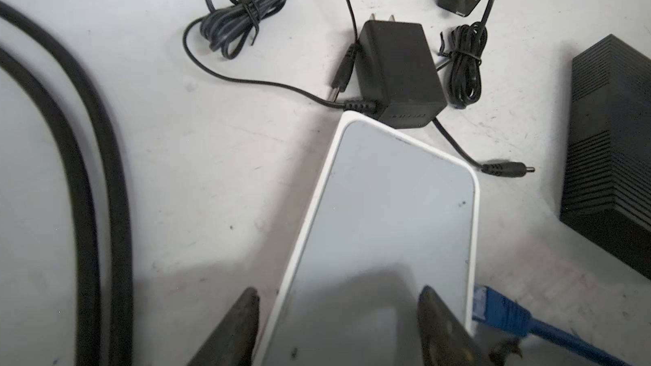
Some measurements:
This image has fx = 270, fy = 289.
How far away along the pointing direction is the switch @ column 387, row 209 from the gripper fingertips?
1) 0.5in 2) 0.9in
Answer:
2)
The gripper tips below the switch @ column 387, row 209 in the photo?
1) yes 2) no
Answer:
1)
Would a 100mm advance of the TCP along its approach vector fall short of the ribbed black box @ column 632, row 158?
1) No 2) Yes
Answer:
1)
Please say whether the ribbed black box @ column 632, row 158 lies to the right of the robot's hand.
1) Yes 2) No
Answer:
1)
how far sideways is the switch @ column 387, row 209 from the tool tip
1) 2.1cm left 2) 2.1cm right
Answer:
2)
